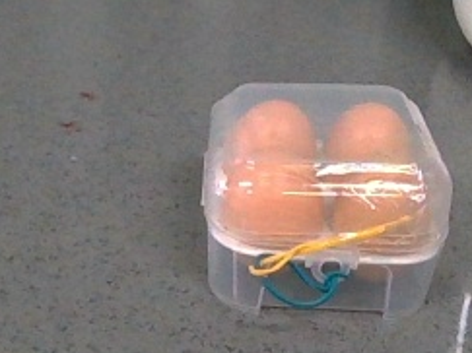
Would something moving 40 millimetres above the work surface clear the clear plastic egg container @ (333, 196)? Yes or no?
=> No.
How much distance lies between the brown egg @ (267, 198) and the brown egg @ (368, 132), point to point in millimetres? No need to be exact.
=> 71 millimetres.
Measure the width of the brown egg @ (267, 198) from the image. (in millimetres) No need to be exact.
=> 40 millimetres.
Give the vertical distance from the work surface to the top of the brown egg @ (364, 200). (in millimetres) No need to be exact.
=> 64 millimetres.
